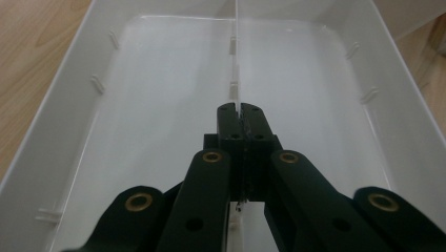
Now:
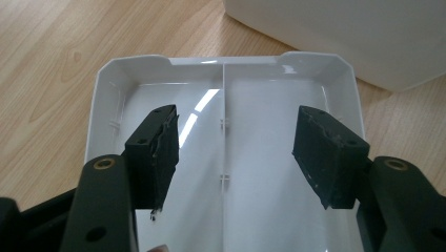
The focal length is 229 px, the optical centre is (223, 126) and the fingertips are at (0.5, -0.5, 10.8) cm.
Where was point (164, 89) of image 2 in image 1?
[164, 24]
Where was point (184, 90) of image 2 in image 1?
[185, 27]
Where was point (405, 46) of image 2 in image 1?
out of view
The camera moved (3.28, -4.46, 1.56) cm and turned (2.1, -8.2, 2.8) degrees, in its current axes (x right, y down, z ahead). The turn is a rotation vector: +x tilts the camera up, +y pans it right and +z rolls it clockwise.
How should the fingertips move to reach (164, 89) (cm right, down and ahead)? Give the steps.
Match in image 1: (164, 24)
Lens distortion: small
With the camera's turn undone = (164, 24) rotated by (-2.1, 8.2, -2.8) degrees = (194, 39)
Disparity in y = 39 - 89 = -50 px
Pixels from centre = 39 - 126 = -87 px
Depth = (focal length * move down - pixels from centre * move ahead) / disparity = (229 * (-4.46) - (-87) * 1.56) / (-50) = (-1021.34 - (-135.72)) / (-50) = -885.62 / (-50) = 17.7 cm
Right of the camera = (x - centre x) * depth / focal length = (164 - 223) * 17.7 / 229 = -4.6 cm
Down from the camera = (y - centre y) * depth / focal length = (89 - 126) * 17.7 / 229 = -2.9 cm
From the fingertips = (right, down, depth) - fingertips = (-4.6, -2.9, 17.7) - (0.5, -0.5, 10.8) = (-5.1, -2.4, 6.9) cm
Between the fingers? no
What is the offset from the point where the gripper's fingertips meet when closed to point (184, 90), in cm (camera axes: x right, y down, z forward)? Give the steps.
Match in image 1: (185, 27)
Lens distortion: small
With the camera's turn undone = (185, 27) rotated by (-2.1, 8.2, -2.8) degrees = (214, 39)
Disparity in y = 39 - 90 = -51 px
Pixels from centre = 39 - 126 = -87 px
Depth = (focal length * move down - pixels from centre * move ahead) / disparity = (229 * (-4.46) - (-87) * 1.56) / (-51) = (-1021.34 - (-135.72)) / (-51) = -885.62 / (-51) = 17.4 cm
Right of the camera = (x - centre x) * depth / focal length = (184 - 223) * 17.4 / 229 = -3.0 cm
Down from the camera = (y - centre y) * depth / focal length = (90 - 126) * 17.4 / 229 = -2.7 cm
From the fingertips = (right, down, depth) - fingertips = (-3.0, -2.7, 17.4) - (0.5, -0.5, 10.8) = (-3.5, -2.2, 6.6) cm
Between the fingers? no
